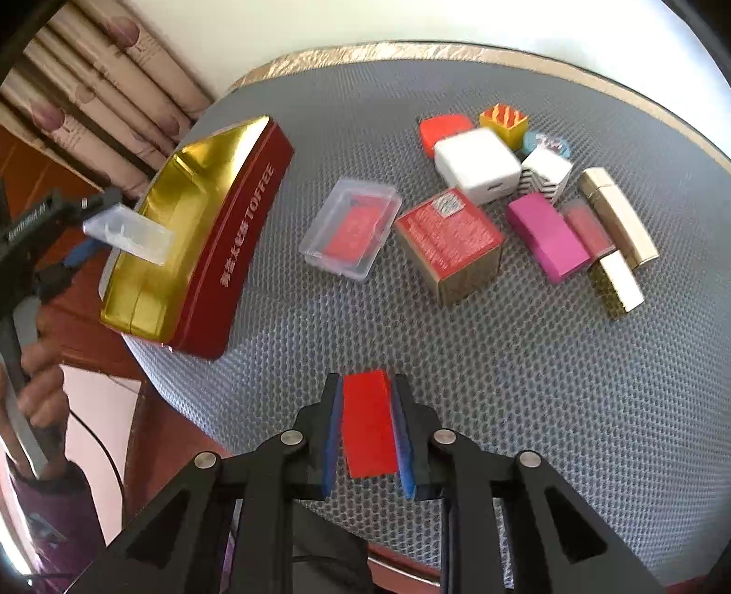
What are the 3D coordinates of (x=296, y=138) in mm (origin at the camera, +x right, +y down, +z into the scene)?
(-79, -185, 291)

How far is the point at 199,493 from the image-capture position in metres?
0.049

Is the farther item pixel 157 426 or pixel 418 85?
pixel 157 426

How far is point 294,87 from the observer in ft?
1.159

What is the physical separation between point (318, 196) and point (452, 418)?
0.668 ft

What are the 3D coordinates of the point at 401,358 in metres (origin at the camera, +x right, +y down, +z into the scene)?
(0.021, 0.037, 0.167)

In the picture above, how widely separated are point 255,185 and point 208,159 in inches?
5.26

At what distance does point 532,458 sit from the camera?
0.198ft

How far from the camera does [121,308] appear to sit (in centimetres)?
25.3

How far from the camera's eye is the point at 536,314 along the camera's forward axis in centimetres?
15.2

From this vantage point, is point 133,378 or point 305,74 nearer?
point 305,74

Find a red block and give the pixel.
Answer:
[368, 423]

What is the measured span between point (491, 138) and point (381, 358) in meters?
0.172

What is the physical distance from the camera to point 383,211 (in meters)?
0.210

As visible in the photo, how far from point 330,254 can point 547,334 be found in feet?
0.513

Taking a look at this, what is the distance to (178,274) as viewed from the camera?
25.8cm

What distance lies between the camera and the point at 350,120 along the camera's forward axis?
27.5 cm

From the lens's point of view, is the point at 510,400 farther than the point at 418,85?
No
